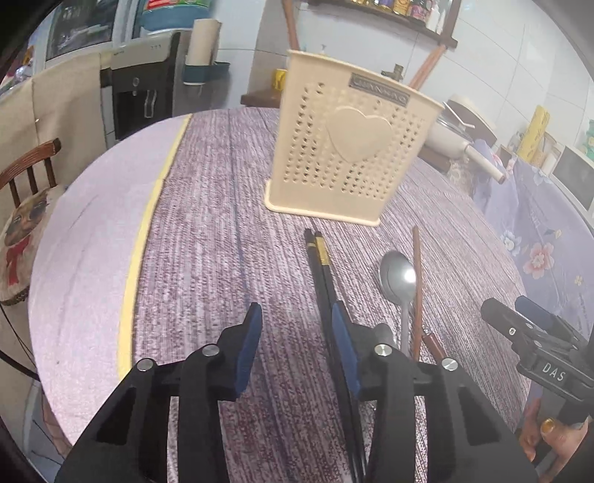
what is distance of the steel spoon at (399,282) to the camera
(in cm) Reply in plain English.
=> Depth: 17.5 centimetres.
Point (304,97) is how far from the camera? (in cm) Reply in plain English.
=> That's 14.5 centimetres.
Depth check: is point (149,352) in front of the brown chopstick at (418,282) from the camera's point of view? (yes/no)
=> yes
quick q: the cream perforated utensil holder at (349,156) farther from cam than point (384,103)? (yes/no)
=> yes
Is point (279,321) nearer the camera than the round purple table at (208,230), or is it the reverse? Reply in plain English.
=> Going with point (279,321).
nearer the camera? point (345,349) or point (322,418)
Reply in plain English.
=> Point (345,349) is closer.
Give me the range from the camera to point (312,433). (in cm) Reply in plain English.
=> Its depth is about 10.1 centimetres.
